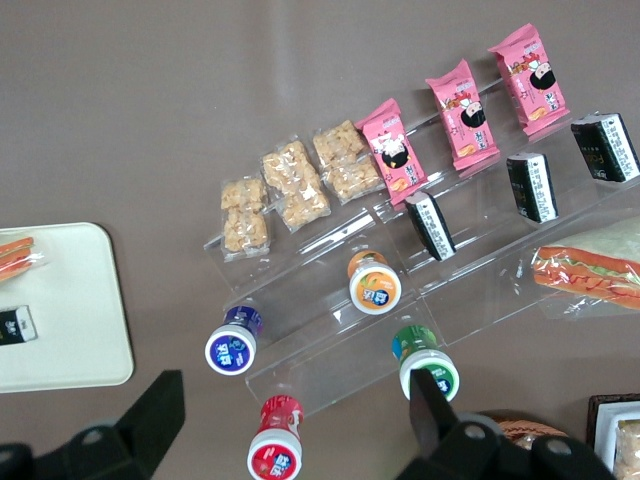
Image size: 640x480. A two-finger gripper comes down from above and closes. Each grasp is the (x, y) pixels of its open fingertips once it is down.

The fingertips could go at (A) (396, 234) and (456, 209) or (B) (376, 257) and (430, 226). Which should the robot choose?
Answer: A

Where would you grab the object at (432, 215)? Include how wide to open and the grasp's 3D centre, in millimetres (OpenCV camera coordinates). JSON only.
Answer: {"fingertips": [[407, 234], [447, 215]], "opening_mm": 52, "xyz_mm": [122, -19, 457]}

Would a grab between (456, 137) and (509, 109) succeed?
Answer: No

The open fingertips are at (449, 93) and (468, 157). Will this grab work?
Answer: No

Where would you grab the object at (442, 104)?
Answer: [[426, 125], [492, 126]]

